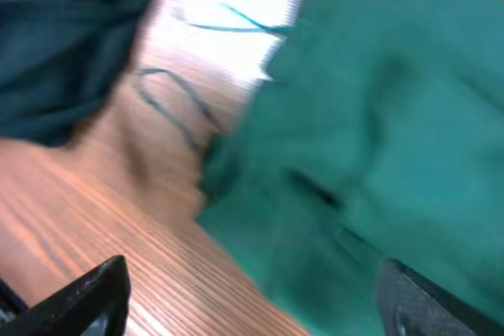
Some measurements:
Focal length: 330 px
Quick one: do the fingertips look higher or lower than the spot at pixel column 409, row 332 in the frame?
The fingertips are higher in the frame.

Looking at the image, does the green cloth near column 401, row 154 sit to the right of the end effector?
Yes.

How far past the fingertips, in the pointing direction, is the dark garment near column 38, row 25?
22.5 cm in the pointing direction.

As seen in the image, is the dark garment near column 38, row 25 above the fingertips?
Yes.

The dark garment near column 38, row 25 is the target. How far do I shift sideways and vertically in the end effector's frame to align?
The gripper should go 19.1 cm to the left and 5.4 cm up.

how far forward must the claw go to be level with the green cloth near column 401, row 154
Approximately 10.3 cm.

